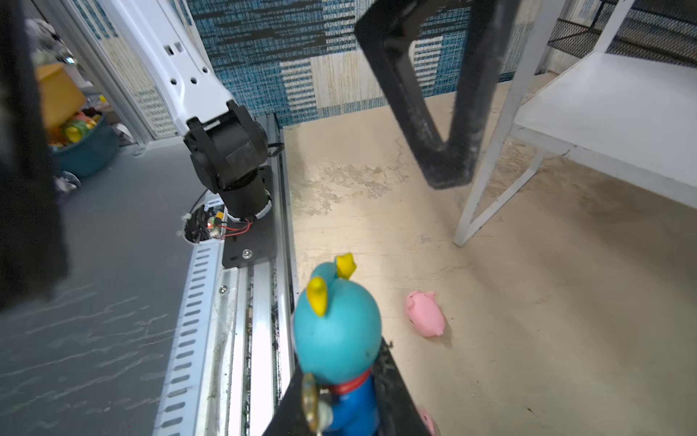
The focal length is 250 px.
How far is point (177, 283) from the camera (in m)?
0.319
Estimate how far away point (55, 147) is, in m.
0.442
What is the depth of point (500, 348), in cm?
24.2
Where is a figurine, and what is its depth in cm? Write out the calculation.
Position in the image: (337, 326)
Edge pixels: (295, 346), (380, 343)
Span in pixels = √((380 - 295)² + (346 - 343)²) = 85 px
Actual span ≈ 2.3 cm
Distance = focal length × actual span / span in pixels = 250 × 2.3 / 85 = 6.8 cm
